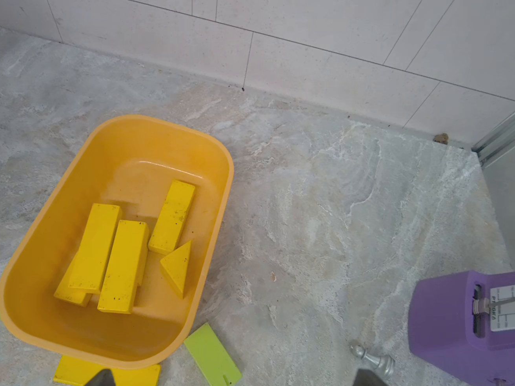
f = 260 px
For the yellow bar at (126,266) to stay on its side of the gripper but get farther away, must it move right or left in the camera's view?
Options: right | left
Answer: left
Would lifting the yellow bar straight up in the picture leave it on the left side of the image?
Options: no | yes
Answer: yes
